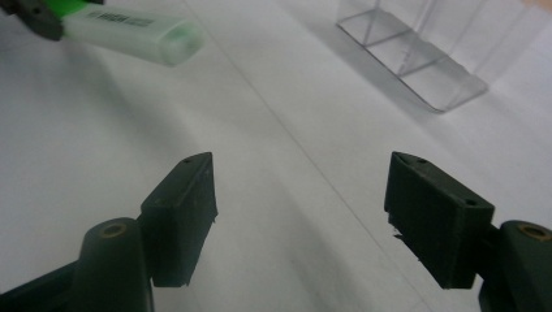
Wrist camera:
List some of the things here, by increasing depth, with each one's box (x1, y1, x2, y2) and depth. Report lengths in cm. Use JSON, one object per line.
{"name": "clear plastic container", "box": [61, 4, 203, 66], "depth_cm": 12.2}
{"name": "clear plastic container", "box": [337, 0, 551, 112], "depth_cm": 21.7}

